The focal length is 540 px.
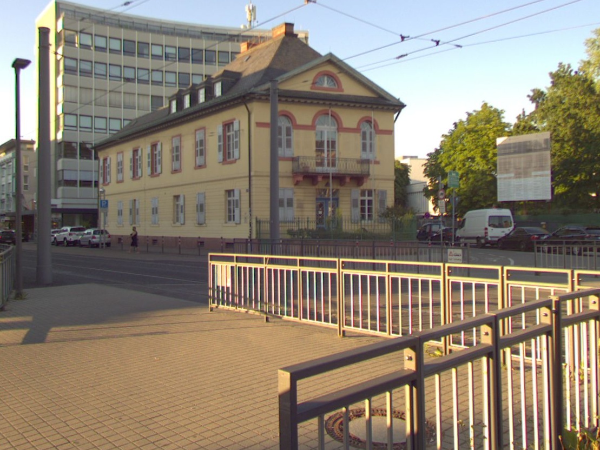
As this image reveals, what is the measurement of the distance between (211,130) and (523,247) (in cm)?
2015

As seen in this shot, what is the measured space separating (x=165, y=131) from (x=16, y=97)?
29.8m

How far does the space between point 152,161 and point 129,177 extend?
4398 mm

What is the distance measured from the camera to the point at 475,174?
73.5 m

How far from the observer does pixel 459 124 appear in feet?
247

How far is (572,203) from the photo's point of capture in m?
56.0

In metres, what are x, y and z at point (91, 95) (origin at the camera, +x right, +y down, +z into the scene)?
(-24.84, -15.01, 62.25)

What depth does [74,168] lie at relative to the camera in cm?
6096

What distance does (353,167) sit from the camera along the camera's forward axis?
33371 millimetres

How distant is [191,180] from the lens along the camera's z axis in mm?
36376

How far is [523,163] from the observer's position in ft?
171

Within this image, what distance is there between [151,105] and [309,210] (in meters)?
41.5

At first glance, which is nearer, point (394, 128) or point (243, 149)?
point (243, 149)

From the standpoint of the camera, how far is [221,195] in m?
33.6

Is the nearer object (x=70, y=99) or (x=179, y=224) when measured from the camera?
(x=179, y=224)

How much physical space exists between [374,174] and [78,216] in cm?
4125

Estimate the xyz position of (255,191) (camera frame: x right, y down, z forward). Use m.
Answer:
(-2.59, -1.88, 30.92)

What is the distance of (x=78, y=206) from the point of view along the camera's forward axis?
201 ft

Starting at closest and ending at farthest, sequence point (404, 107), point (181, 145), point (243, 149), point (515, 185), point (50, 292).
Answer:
point (50, 292), point (243, 149), point (404, 107), point (181, 145), point (515, 185)

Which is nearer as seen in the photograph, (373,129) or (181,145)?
(373,129)

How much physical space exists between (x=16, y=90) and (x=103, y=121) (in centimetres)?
5684

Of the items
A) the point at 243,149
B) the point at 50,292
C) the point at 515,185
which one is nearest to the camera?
the point at 50,292

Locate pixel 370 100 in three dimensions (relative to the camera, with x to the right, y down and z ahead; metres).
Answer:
(4.28, -7.49, 33.59)
